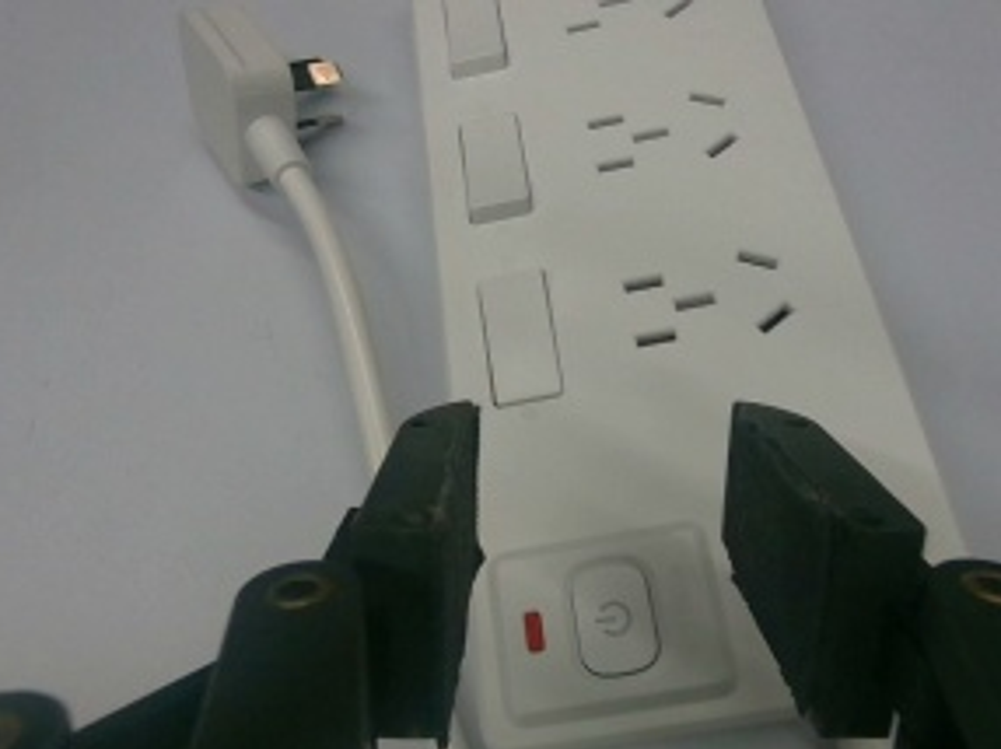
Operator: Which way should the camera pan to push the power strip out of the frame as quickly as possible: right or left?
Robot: Left.
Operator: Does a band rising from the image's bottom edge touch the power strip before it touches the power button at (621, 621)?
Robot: No.
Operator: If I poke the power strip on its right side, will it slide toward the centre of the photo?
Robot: Yes.
